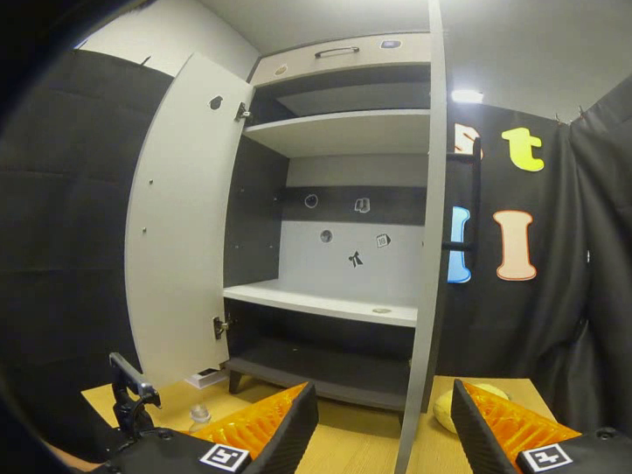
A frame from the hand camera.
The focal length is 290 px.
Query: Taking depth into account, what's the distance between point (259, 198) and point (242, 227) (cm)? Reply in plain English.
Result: The 3D distance between point (259, 198) and point (242, 227) comes to 12 centimetres.
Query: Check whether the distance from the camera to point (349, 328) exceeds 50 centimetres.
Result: yes
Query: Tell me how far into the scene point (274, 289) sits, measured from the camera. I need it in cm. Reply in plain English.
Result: From the lens, point (274, 289) is about 74 centimetres away.
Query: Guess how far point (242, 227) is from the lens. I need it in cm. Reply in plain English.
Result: By my estimate, point (242, 227) is 74 centimetres from the camera.
